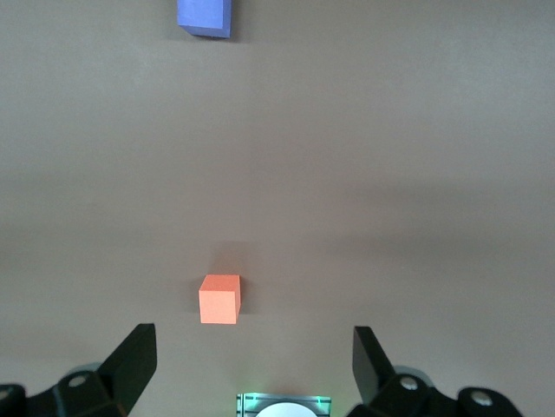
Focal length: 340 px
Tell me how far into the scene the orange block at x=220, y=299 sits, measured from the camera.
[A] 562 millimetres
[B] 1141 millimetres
A

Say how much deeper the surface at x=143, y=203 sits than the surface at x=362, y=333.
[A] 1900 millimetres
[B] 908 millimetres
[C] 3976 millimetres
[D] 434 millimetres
D

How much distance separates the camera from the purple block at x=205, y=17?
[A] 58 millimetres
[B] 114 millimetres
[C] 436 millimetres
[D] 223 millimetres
C

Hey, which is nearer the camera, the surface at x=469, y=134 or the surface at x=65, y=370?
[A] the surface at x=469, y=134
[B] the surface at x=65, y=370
A

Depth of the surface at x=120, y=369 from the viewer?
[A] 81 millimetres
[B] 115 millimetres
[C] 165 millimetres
B

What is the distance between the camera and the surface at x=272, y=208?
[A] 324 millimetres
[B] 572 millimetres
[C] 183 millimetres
B

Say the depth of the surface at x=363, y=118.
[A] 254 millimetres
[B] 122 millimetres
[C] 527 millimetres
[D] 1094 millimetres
C

